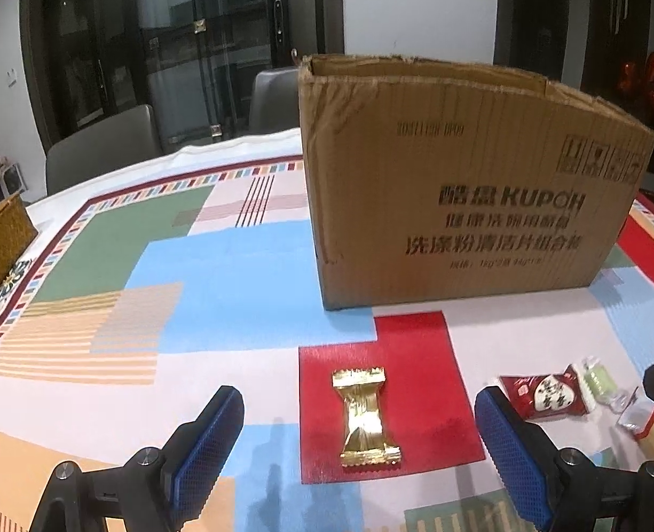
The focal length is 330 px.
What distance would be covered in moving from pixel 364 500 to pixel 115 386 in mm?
181

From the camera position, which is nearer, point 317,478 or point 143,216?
point 317,478

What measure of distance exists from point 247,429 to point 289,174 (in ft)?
1.079

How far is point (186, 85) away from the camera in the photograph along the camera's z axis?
1.212 m

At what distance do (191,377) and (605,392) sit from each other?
265 mm

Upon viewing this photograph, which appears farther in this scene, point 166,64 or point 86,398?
point 166,64

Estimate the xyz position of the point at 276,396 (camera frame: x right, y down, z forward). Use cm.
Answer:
(-3.0, 7.3, 17.6)

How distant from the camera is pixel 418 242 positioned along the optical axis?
18.4 cm

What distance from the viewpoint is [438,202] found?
166 millimetres

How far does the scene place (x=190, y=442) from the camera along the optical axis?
77 mm

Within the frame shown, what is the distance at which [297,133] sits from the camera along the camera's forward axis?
564mm

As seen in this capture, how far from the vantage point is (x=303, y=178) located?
0.401 m

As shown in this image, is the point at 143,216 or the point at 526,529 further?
the point at 143,216

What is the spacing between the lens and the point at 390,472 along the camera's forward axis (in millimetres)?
136

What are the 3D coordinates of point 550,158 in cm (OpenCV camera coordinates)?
(12.0, -6.3, 14.3)

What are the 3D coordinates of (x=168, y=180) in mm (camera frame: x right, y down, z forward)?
(-253, -140, 468)

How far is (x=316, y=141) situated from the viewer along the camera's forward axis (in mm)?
145

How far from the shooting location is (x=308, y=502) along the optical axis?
0.128 metres

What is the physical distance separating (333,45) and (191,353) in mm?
1223

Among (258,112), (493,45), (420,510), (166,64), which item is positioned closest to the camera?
(420,510)

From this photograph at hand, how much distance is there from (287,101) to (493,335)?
0.759 m

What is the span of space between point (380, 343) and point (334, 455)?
7.6 centimetres

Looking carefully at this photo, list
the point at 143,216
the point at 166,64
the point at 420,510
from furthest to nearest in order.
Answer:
the point at 166,64, the point at 143,216, the point at 420,510
